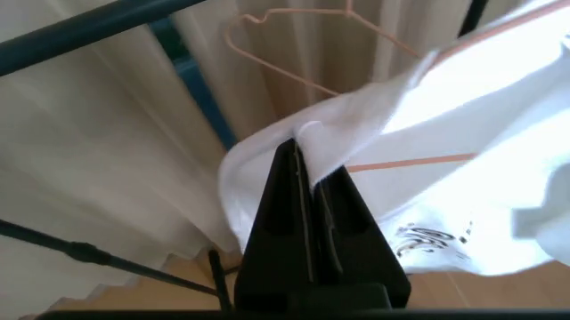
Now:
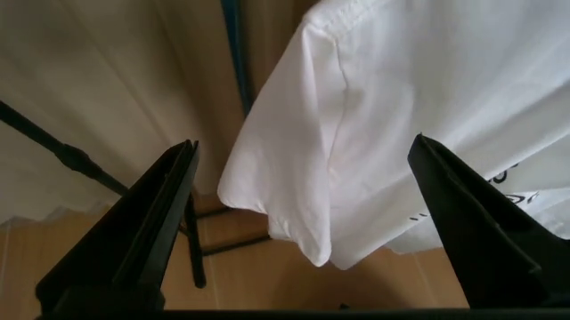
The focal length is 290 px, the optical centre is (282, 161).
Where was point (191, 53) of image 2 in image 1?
[181, 134]
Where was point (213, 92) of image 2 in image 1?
[210, 160]
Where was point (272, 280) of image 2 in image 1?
out of view
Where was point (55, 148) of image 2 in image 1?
[64, 247]
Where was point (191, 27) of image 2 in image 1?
[174, 114]
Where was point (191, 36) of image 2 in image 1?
[176, 121]
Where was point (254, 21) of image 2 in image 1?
[227, 98]
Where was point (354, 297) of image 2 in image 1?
out of view
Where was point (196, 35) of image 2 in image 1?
[180, 119]
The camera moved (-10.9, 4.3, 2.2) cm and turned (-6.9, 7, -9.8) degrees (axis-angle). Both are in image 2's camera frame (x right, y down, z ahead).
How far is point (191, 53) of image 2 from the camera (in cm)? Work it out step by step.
Same point in image 1: (181, 134)
Lens distortion: small
Without the rotation = (181, 134) rotated by (6.9, -7, 9.8) degrees = (146, 75)
Disparity in x = 146 - 191 = -45 px
Pixels from centre = 146 - 282 = -136 px
Depth = (focal length * move right - pixels from centre * move ahead) / disparity = (290 * (-10.9) - (-136) * 2.2) / (-45) = (-3161 - (-299.2)) / (-45) = -2861.8 / (-45) = 63.6 cm
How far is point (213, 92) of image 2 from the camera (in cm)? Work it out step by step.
Same point in image 1: (210, 160)
Lens distortion: small
Without the rotation = (210, 160) rotated by (6.9, -7, 9.8) degrees = (175, 108)
Disparity in x = 175 - 213 = -38 px
Pixels from centre = 175 - 282 = -107 px
Depth = (focal length * move right - pixels from centre * move ahead) / disparity = (290 * (-10.9) - (-107) * 2.2) / (-38) = (-3161 - (-235.4)) / (-38) = -2925.6 / (-38) = 77.0 cm
